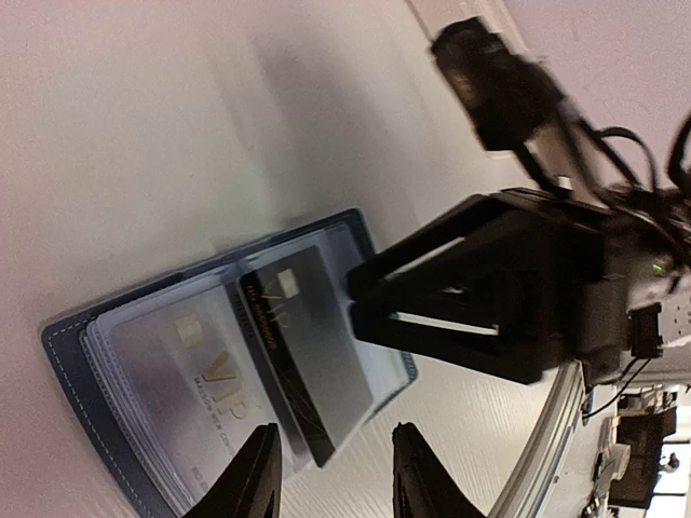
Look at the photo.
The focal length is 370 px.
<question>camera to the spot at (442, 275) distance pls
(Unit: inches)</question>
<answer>Maybe 5.1 in.</answer>
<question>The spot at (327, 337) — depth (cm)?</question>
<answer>I'd estimate 16.0 cm.</answer>
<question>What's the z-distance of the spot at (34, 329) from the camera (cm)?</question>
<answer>Looks like 9.5 cm.</answer>
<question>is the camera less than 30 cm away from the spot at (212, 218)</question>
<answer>yes</answer>
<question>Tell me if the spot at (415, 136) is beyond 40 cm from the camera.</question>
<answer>no</answer>
